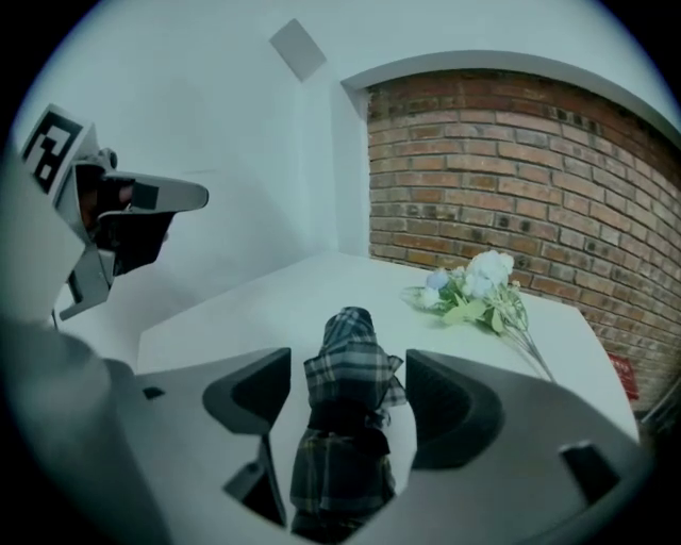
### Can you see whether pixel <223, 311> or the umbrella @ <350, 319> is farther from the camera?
Pixel <223, 311>.

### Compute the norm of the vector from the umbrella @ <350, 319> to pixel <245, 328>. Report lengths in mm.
189 mm.

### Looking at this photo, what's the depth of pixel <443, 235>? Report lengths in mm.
536 mm.

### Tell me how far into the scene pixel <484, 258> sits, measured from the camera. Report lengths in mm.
200 mm.

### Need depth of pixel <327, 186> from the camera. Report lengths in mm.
518 mm.

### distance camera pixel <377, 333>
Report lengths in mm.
226 mm.

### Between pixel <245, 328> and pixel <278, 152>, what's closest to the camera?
Pixel <245, 328>.

